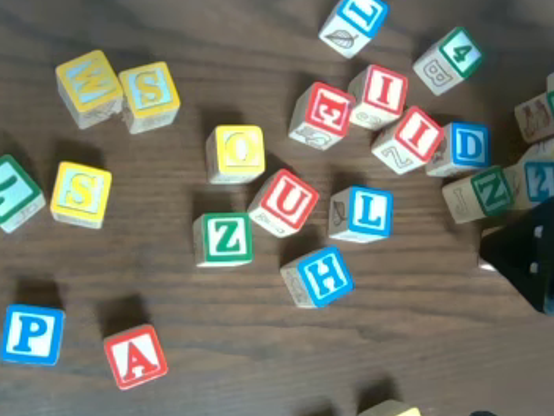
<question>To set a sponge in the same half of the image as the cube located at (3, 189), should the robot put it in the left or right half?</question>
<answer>Left</answer>
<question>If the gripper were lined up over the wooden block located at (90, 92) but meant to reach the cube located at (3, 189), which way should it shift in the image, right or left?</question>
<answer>Left</answer>
